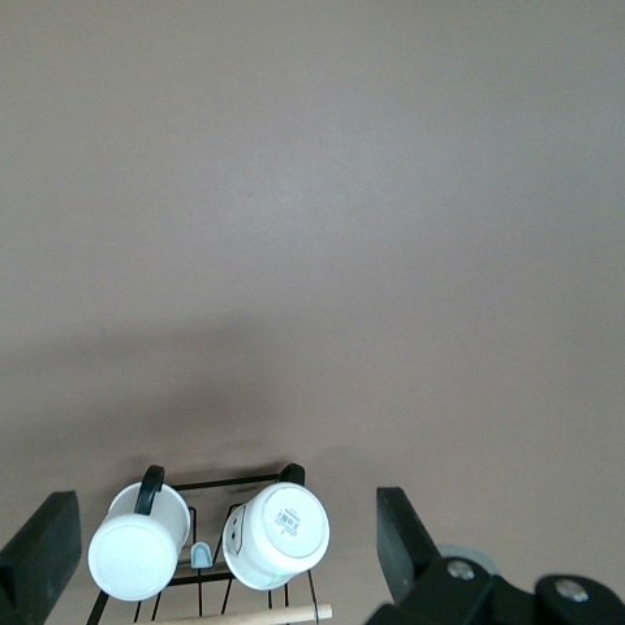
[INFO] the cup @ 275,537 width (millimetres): 81
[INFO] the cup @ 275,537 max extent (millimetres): 118
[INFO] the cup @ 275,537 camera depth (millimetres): 488
